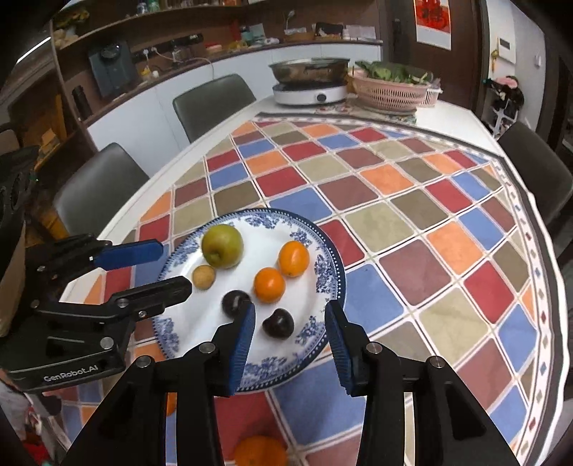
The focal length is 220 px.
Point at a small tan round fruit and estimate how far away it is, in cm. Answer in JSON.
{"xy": [203, 275], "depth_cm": 22.3}
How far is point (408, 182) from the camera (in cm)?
30.3
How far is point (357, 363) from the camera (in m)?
0.075
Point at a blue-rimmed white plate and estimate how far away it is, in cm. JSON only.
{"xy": [188, 324], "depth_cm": 20.8}
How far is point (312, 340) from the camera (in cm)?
17.7
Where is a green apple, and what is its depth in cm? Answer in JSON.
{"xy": [221, 243], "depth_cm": 22.1}
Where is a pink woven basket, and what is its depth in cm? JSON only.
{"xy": [380, 94], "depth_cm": 43.2}
